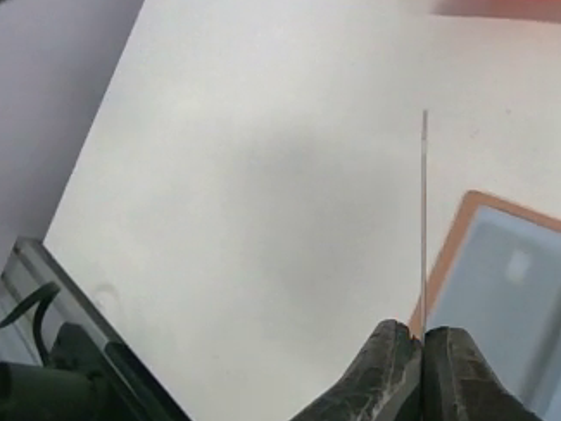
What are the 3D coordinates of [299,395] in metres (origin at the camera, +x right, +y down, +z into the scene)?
(0.010, 0.087, 0.352)

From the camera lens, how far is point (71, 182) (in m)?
0.703

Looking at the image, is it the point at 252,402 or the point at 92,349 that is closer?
the point at 252,402

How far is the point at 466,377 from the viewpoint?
0.106 meters

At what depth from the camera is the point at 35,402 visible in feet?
1.500

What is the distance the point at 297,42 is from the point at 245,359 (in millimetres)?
190

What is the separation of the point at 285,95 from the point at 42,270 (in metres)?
0.317

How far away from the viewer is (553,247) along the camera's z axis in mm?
253

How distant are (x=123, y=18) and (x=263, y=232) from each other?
0.384 meters

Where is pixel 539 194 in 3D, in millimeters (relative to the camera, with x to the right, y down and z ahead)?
(98, -7, 272)

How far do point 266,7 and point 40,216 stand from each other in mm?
349

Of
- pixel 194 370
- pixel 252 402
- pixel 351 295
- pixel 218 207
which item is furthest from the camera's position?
pixel 218 207

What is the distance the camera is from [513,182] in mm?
284

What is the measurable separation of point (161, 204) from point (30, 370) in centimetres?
13.6

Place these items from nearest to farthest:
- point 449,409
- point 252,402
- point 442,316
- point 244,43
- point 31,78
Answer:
1. point 449,409
2. point 442,316
3. point 252,402
4. point 244,43
5. point 31,78

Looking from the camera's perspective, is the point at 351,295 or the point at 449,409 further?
the point at 351,295

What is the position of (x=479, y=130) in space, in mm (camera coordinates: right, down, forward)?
(84, -34, 309)

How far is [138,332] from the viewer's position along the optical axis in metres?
0.509

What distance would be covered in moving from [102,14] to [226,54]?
23.8 centimetres

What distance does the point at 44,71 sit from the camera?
71.6cm

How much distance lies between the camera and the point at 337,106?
402 mm

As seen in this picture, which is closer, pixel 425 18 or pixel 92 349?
pixel 425 18

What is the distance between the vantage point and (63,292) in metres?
0.612
